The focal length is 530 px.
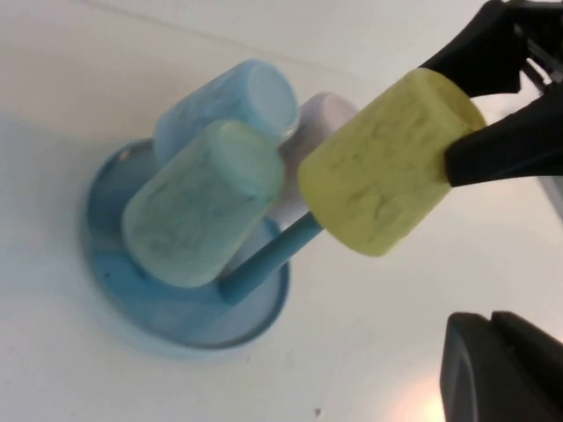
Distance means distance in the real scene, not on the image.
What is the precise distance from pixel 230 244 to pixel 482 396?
0.263 m

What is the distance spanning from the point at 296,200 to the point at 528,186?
2.522ft

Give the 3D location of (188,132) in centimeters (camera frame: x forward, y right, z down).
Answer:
(37.6, -6.3, -6.1)

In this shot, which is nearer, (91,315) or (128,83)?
(91,315)

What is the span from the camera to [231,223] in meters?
0.320

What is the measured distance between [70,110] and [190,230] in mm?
194

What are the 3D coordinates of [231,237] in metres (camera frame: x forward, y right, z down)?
(0.329, -0.029, 0.012)

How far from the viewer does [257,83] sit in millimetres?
358

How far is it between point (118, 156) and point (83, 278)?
0.393ft

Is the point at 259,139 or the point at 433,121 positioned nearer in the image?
the point at 433,121

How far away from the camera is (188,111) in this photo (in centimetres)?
38.3

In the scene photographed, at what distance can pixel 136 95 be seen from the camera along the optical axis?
502 mm

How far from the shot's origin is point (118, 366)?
35.7 centimetres

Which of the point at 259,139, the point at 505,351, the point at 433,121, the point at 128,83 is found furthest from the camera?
the point at 128,83

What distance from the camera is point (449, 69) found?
322 mm

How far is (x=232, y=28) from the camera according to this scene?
614mm

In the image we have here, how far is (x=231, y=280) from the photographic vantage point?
1.421ft

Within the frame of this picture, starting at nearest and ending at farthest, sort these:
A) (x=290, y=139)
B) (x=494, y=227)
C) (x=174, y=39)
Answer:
(x=290, y=139), (x=174, y=39), (x=494, y=227)

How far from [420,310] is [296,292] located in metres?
0.184

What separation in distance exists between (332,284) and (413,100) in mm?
287

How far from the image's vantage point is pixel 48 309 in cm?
34.8

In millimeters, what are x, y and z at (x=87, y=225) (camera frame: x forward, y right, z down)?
(396, -141, 5)

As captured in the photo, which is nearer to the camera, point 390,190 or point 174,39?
point 390,190
